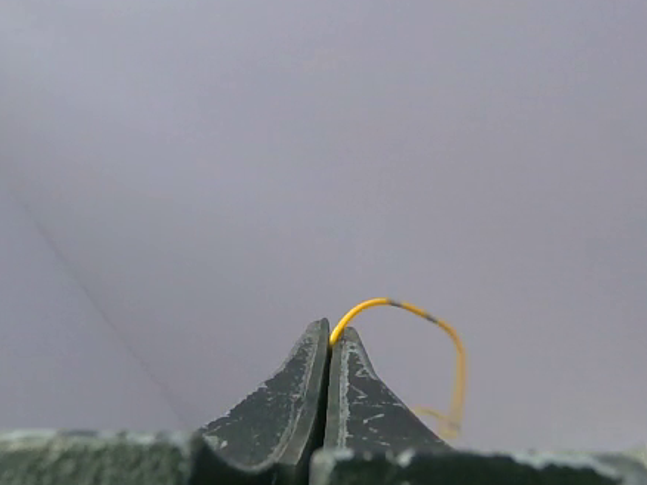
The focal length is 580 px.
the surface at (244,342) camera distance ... 71.2 cm
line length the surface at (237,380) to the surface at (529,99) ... 47.9 cm
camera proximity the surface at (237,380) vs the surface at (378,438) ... The surface at (378,438)
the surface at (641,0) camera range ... 51.1 cm
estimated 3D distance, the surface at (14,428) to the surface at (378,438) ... 54.0 cm
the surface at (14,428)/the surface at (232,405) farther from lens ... The surface at (232,405)
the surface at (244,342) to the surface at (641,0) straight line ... 55.2 cm
